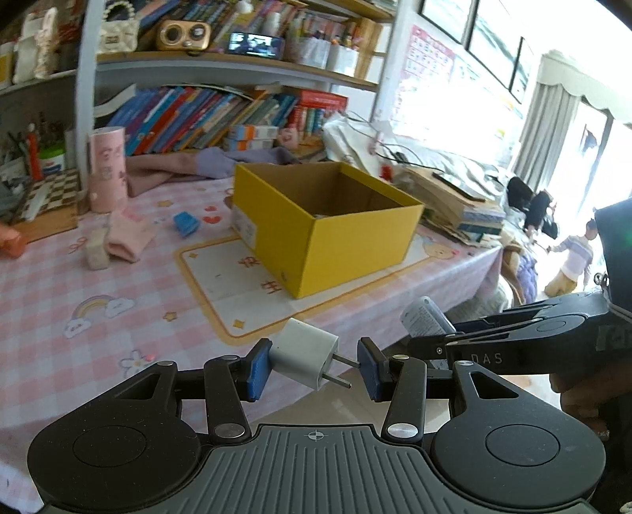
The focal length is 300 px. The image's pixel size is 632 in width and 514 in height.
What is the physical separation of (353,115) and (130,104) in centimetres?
76.0

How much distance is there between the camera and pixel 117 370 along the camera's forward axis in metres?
0.235

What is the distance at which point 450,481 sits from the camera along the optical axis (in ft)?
0.139

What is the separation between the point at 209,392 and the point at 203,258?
0.368 m

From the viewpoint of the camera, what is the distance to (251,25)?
600 mm

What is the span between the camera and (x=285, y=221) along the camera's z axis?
36.0cm

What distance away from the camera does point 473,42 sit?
1371mm

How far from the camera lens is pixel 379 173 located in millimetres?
778

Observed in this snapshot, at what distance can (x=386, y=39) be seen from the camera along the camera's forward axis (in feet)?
2.752

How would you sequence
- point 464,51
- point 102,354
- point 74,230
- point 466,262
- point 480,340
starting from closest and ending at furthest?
point 480,340 → point 102,354 → point 74,230 → point 466,262 → point 464,51

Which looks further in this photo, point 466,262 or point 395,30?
point 395,30

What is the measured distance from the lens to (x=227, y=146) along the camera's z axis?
76.6 cm

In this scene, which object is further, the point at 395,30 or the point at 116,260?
the point at 395,30

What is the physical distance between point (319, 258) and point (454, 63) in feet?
6.298

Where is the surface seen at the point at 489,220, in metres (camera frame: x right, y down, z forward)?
(0.439, -0.135, 0.655)

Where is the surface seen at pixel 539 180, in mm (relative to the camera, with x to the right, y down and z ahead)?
(2809, -1168, 2829)

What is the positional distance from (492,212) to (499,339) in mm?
646

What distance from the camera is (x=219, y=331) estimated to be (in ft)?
1.025

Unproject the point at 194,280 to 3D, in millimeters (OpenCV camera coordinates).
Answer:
(-165, 10, 371)

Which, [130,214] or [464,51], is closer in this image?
[130,214]

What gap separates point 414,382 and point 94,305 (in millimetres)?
371

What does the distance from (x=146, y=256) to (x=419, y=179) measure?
66.0 cm

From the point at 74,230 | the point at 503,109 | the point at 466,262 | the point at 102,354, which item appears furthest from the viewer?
the point at 503,109
